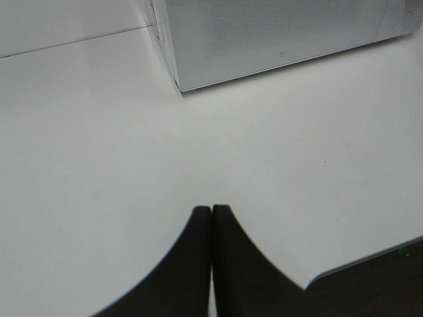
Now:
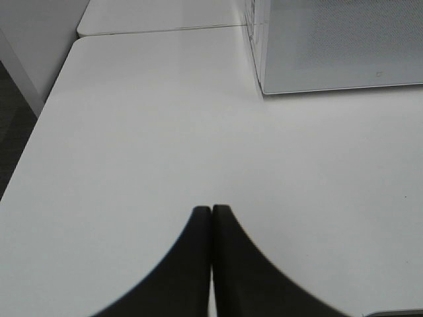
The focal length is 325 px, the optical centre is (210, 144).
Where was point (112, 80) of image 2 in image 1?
[16, 105]
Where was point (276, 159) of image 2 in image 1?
[205, 152]
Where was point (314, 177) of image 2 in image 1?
[244, 162]
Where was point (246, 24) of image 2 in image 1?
[151, 24]
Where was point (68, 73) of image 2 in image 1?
out of view
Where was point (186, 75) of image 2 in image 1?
[99, 86]
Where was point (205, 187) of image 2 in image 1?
[140, 196]
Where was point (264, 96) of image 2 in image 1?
[182, 93]
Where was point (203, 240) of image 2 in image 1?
on the gripper
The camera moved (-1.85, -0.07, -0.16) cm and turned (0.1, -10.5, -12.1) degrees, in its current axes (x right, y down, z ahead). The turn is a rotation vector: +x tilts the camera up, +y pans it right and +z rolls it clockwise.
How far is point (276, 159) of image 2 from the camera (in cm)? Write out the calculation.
In image 1: (205, 152)
Lens distortion: small
Corrected for the turn = (205, 152) rotated by (-0.1, 10.5, 12.1) degrees = (263, 158)
Shift in x = 263 - 276 = -13 px
Pixels from centre = 263 - 210 = 53 px
Depth = (focal length * move right - pixels from centre * move ahead) / shift = (325 * (-1.85) - 53 * (-0.16)) / (-13) = (-601.25 - (-8.48)) / (-13) = -592.77 / (-13) = 45.6 cm
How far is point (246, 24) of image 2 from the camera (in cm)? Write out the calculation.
In image 1: (151, 24)
Lens distortion: small
Corrected for the turn = (151, 24) rotated by (-0.1, 10.5, 12.1) degrees = (237, 22)
Shift in x = 237 - 246 = -9 px, too small to triangulate
Depth ~ 70.2 cm
